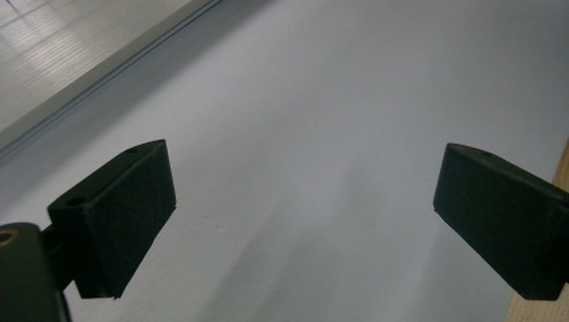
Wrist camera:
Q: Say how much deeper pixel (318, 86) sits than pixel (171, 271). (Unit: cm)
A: About 6.1cm.
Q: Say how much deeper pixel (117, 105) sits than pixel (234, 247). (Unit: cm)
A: About 6.0cm.
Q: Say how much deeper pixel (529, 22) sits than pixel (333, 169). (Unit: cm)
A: About 5.8cm.
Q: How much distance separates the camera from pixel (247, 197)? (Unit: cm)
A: About 15.4cm.
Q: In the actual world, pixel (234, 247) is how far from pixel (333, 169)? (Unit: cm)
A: About 6.6cm.
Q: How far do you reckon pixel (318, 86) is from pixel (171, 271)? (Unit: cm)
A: About 14.1cm.
